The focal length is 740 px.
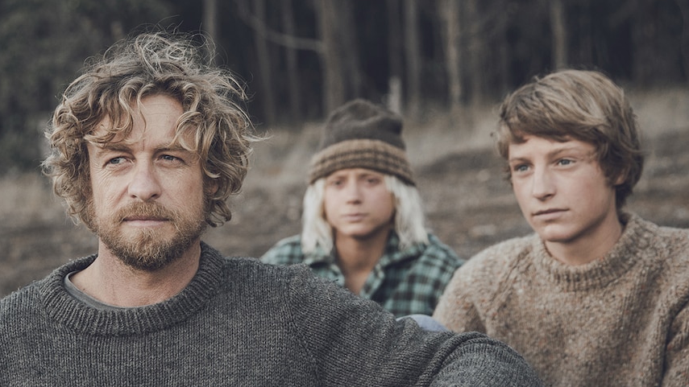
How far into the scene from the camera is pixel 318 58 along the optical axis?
28.3 meters

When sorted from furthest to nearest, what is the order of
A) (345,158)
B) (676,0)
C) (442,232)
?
(676,0)
(442,232)
(345,158)

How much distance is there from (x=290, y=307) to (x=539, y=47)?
2629 centimetres

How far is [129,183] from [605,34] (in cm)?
2671

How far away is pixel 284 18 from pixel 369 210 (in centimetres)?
2354

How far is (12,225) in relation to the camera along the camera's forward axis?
10021 millimetres

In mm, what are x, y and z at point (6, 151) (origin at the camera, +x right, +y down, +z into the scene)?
(-7955, -987, 17512)

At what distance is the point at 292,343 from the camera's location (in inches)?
87.0

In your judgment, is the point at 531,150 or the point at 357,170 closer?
the point at 531,150

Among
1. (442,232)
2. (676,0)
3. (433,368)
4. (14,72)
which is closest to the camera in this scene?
(433,368)

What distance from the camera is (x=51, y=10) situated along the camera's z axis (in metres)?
18.0

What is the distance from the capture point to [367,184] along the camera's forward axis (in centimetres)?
395

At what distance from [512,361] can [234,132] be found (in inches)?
44.8

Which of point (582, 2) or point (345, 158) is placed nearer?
point (345, 158)

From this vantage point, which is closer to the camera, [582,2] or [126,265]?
[126,265]

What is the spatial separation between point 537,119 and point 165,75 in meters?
1.35

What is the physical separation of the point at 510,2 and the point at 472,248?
61.7 ft

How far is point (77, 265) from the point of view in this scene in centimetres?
235

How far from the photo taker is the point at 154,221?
2136mm

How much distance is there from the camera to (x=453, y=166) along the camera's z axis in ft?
35.7

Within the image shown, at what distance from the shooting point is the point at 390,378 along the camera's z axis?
7.09ft

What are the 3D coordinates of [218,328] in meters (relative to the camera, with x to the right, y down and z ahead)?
(-0.37, 0.40, 2.19)

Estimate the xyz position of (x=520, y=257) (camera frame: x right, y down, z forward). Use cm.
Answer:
(71, 26, 301)
